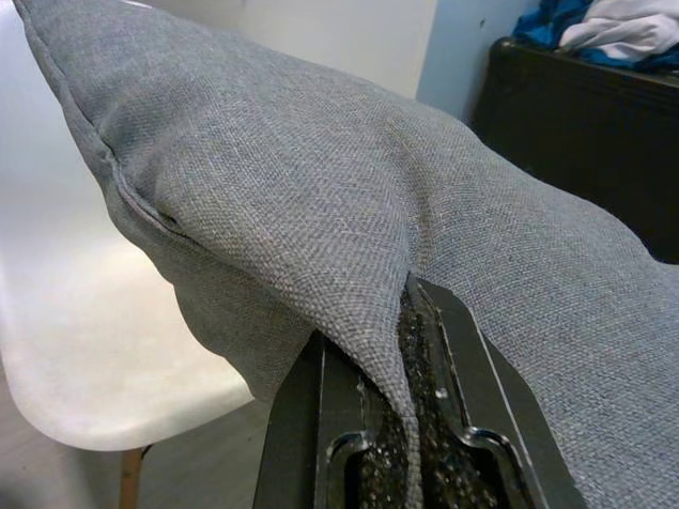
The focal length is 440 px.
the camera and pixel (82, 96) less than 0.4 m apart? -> Yes.
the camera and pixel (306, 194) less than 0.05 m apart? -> No.
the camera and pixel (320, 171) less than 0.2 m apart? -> Yes.
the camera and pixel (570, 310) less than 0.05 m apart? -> No.
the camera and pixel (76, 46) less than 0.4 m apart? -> Yes.
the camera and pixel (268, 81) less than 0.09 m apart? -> No.
